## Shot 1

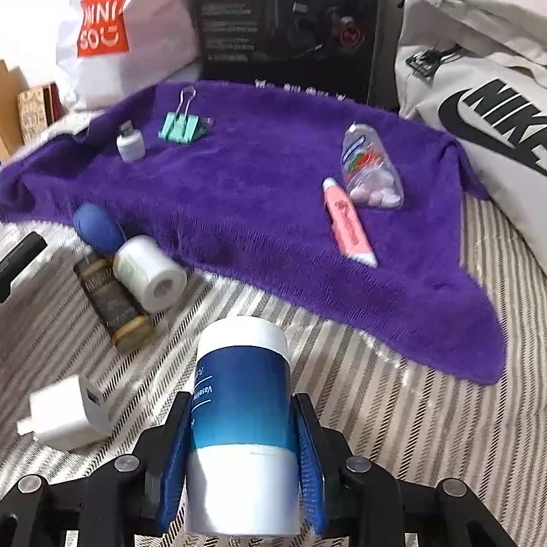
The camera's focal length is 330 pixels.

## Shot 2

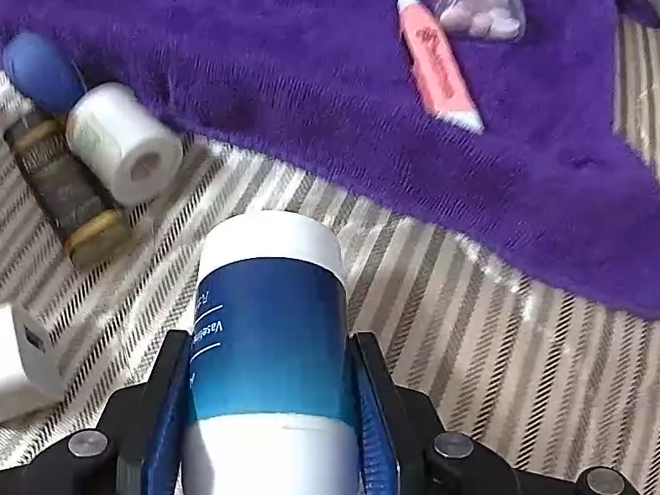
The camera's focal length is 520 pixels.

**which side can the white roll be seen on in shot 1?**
left

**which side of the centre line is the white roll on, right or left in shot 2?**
left

